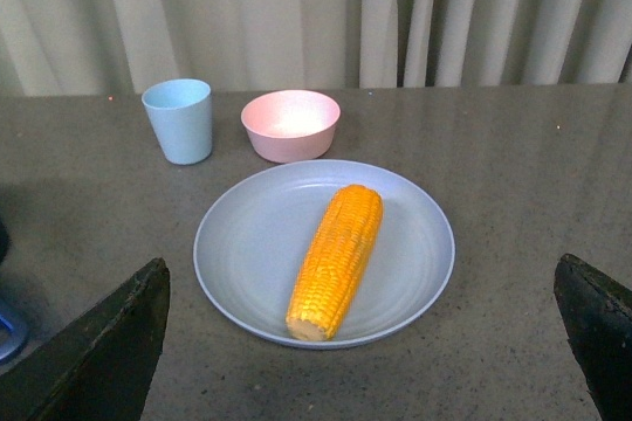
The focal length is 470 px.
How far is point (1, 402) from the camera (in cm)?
6.1
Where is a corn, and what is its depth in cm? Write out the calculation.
Pixel: (336, 261)
Edge pixels: (307, 252), (362, 276)
Size in the image = sqrt((362 - 307)**2 + (276 - 252)**2) = 60 px
True size ~ 4.6 cm
Depth = focal length * true size / size in the image = 470 * 4.6 / 60 = 36.0 cm
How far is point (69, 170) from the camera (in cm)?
54.2
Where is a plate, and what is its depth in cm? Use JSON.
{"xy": [255, 234], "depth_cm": 43.6}
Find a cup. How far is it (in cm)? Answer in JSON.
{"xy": [183, 115], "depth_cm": 50.2}
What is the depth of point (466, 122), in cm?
62.3
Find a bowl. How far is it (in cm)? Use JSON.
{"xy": [289, 124], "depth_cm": 59.9}
